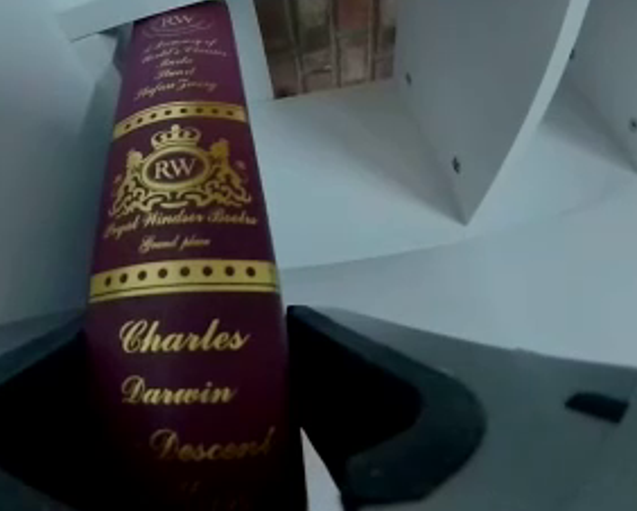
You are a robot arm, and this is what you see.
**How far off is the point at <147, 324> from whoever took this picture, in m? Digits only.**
0.067

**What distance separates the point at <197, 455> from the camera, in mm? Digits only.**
64

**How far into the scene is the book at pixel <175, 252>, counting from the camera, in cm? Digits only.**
7.1

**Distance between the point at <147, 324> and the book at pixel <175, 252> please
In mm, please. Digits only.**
17

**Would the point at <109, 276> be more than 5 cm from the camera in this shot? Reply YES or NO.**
YES

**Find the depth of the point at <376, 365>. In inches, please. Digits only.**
2.8

